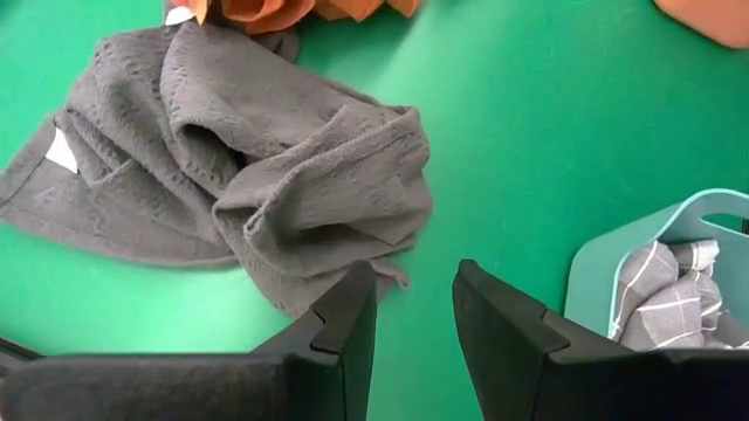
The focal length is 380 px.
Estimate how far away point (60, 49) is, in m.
0.327
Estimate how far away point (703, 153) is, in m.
0.408
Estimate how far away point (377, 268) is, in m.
0.298
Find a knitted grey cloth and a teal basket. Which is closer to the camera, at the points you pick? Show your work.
Knitted grey cloth: at (251, 165), depth ≈ 25.2 cm
Teal basket: at (593, 284), depth ≈ 29.6 cm
Depths: 25.2 < 29.6
Closer: knitted grey cloth
